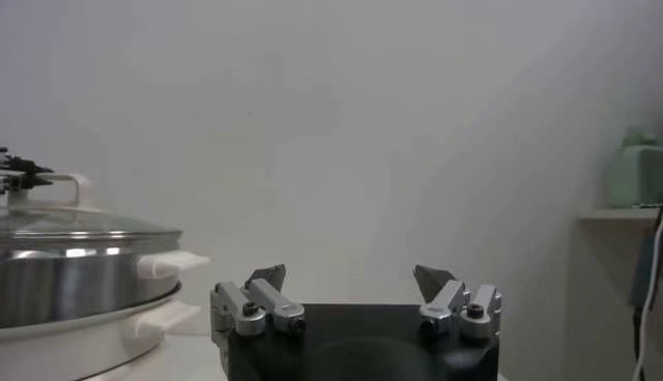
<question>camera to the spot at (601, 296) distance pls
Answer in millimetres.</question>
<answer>It's roughly 710 mm from the lens.</answer>
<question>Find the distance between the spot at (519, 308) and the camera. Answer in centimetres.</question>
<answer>Estimated at 70.2 cm.</answer>
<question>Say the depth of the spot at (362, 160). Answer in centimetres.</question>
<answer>Approximately 70.9 cm.</answer>
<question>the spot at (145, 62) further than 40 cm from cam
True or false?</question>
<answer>true</answer>
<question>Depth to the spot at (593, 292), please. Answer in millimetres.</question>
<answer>Looks like 710 mm.</answer>
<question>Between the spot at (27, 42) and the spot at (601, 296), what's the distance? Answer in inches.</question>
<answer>Just about 52.0 in.</answer>
